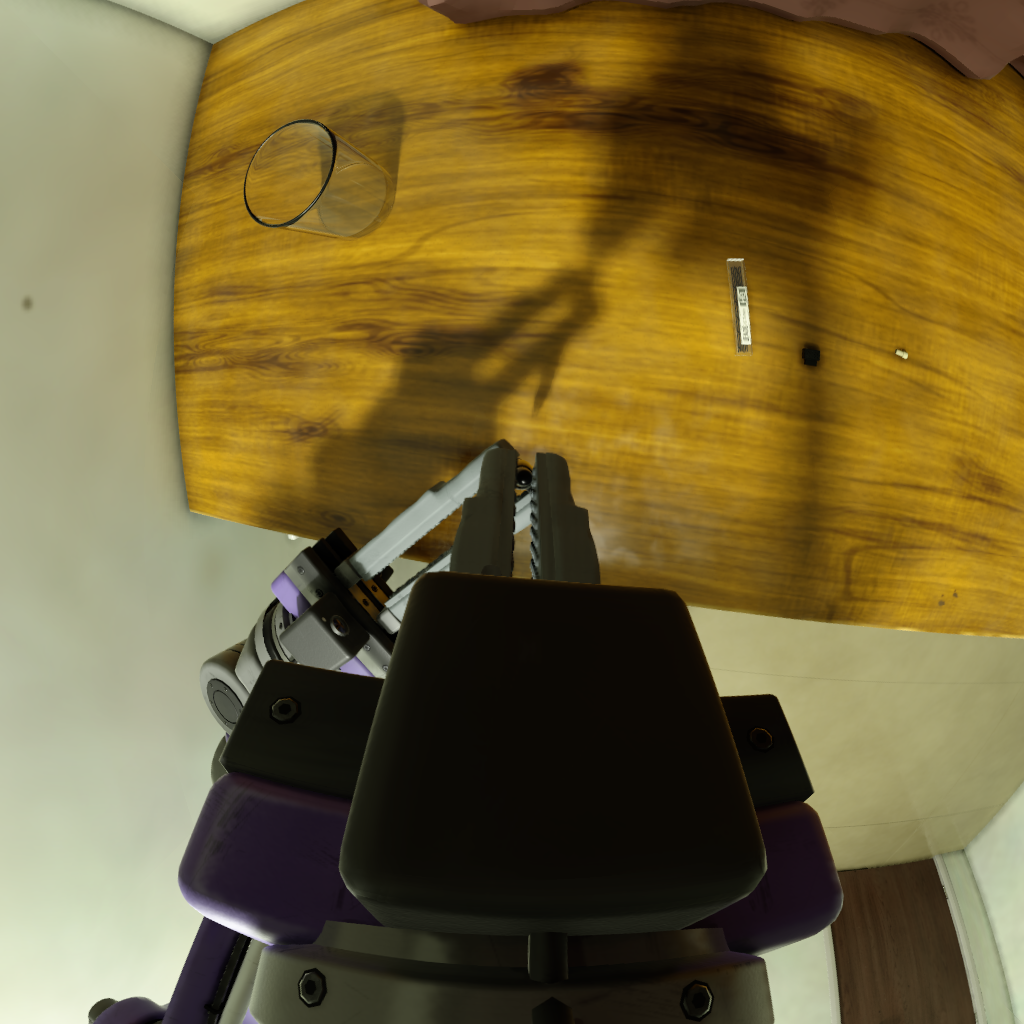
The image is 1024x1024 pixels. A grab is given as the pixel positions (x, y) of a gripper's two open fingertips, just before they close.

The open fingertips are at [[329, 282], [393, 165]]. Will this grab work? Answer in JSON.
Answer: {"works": false, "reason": "slips"}

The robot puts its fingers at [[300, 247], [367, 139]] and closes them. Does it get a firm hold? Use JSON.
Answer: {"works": true}

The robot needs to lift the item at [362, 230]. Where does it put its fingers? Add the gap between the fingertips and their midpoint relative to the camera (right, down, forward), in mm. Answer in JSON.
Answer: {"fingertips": [[285, 238], [343, 128]], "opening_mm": 90, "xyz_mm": [-139, -230, 250]}

